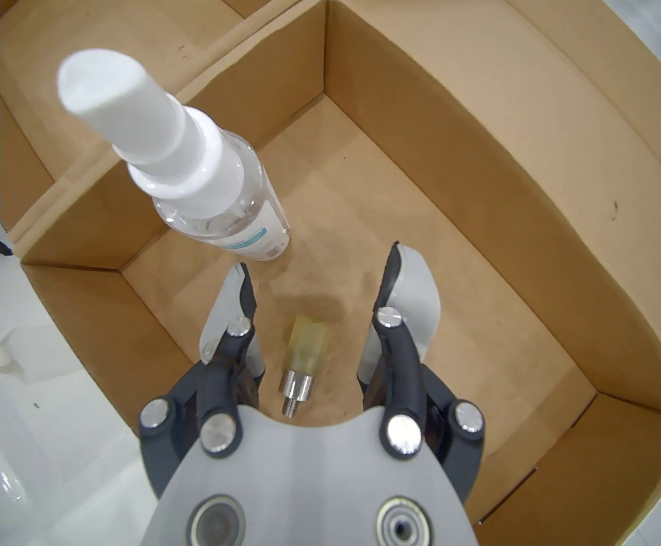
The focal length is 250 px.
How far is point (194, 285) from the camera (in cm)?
17.3
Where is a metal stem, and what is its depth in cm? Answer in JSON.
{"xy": [304, 356], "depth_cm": 15.5}
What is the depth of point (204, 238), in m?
0.087
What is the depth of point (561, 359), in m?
0.165
